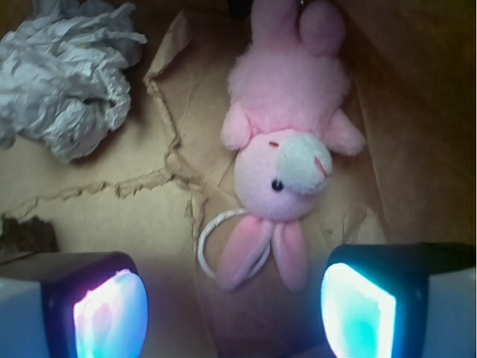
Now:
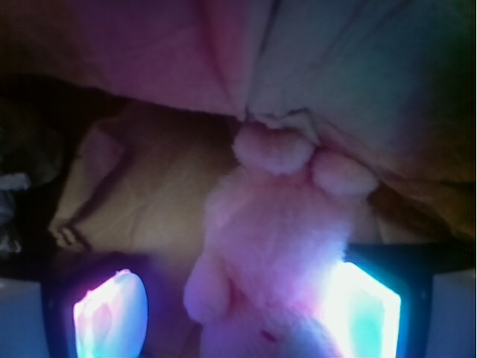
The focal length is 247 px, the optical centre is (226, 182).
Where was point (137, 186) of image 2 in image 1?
[196, 68]
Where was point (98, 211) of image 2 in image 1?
[171, 78]
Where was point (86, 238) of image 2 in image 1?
[162, 94]
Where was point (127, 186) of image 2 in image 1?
[190, 67]
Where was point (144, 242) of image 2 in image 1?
[198, 104]
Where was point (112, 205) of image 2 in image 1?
[180, 77]
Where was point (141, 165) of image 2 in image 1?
[199, 56]
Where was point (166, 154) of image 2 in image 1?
[215, 51]
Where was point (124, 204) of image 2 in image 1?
[187, 78]
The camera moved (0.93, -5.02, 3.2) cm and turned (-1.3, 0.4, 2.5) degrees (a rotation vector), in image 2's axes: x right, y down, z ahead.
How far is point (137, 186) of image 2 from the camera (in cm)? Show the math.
In image 1: (196, 68)
Lens distortion: small
With the camera's turn undone = (196, 68) rotated by (1.3, -0.4, -2.5) degrees = (189, 62)
Disparity in y = 62 − 186 = -124 px
Pixels from centre = 62 − 182 = -120 px
Depth = (focal length × move down − pixels from centre × move ahead) / disparity = (247 × (-5.02) − (-120) × 3.2) / (-124) = (-1239.94 − (-384)) / (-124) = -855.94 / (-124) = 6.9 cm
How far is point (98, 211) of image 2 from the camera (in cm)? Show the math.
In image 1: (171, 78)
Lens distortion: small
With the camera's turn undone = (171, 78) rotated by (1.3, -0.4, -2.5) degrees = (164, 74)
Disparity in y = 74 − 211 = -137 px
Pixels from centre = 74 − 182 = -108 px
Depth = (focal length × move down − pixels from centre × move ahead) / disparity = (247 × (-5.02) − (-108) × 3.2) / (-137) = (-1239.94 − (-345.6)) / (-137) = -894.34 / (-137) = 6.5 cm
